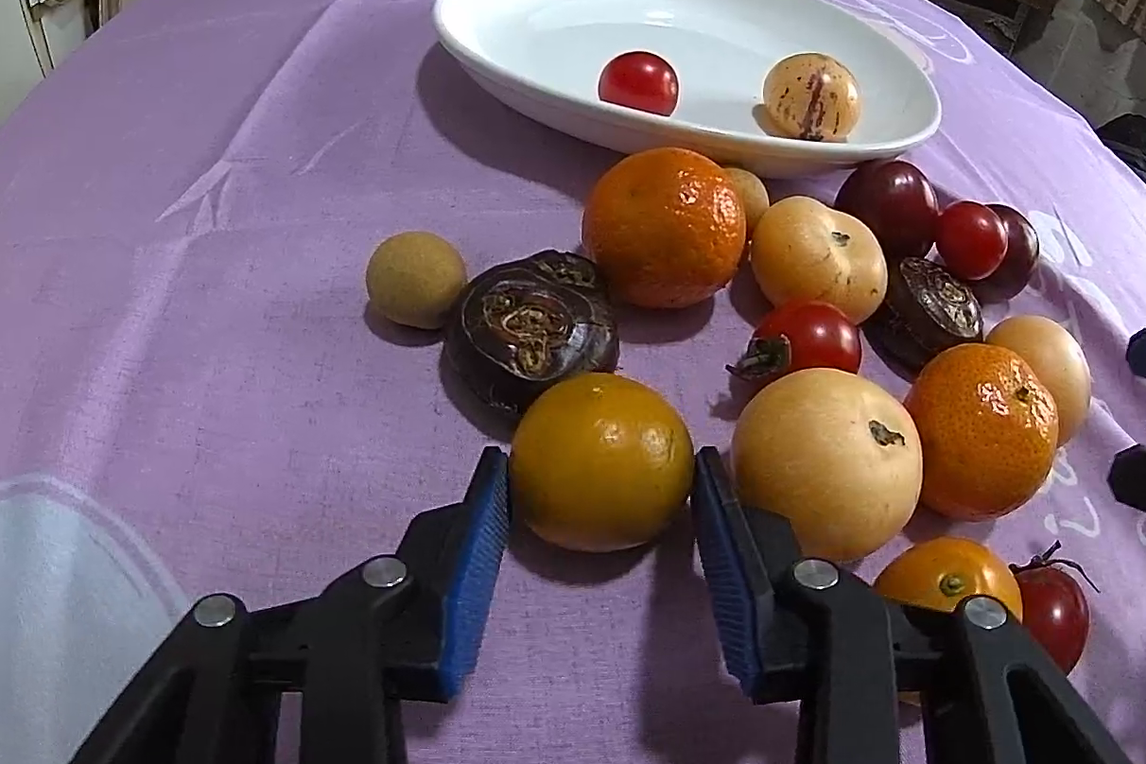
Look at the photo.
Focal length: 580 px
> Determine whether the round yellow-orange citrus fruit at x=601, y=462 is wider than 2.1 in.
No
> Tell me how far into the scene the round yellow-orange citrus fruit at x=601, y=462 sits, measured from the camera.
4.1 in
